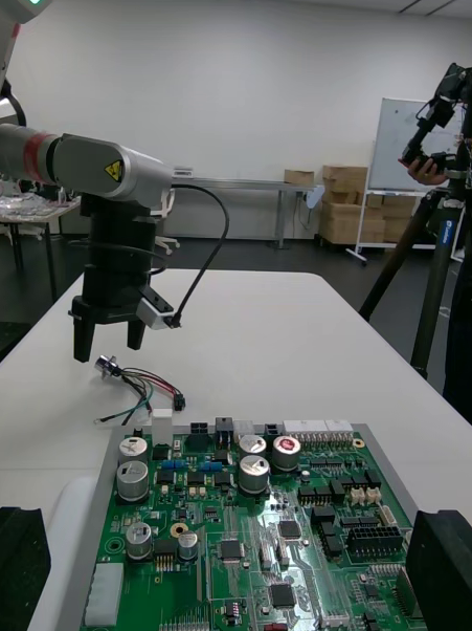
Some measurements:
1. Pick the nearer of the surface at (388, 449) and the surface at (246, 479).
The surface at (246, 479)
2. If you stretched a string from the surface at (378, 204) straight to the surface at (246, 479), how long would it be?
5.2 meters
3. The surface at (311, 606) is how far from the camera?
0.2 meters
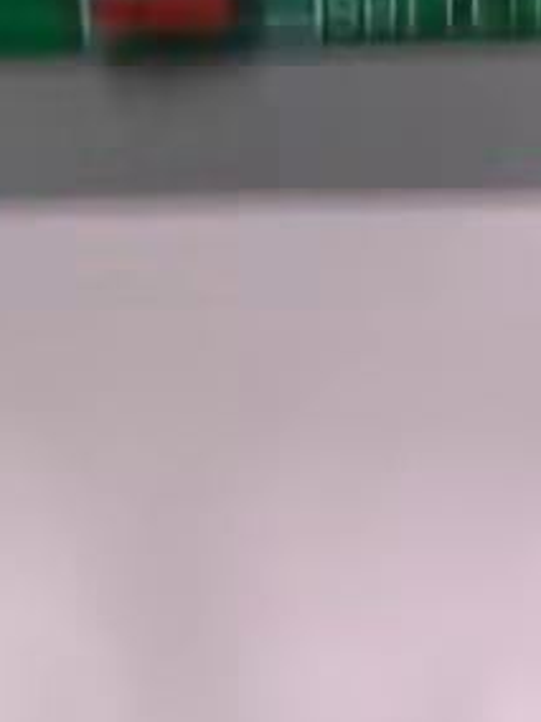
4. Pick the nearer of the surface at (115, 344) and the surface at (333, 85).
The surface at (333, 85)
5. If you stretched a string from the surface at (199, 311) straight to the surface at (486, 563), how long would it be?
0.1 meters
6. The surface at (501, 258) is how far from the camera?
0.2 meters
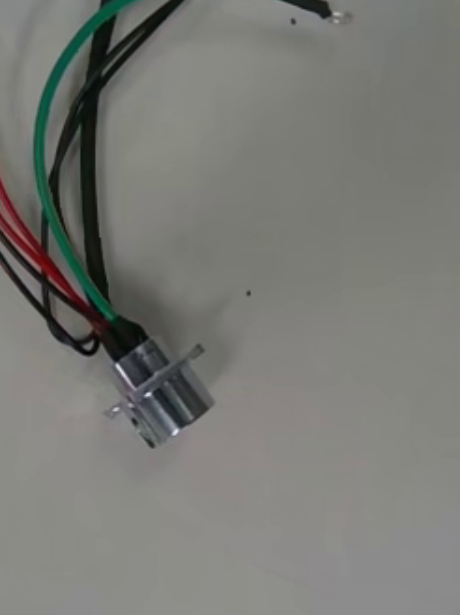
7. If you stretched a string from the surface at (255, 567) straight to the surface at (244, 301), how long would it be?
0.1 meters
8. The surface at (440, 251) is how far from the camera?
0.3 meters
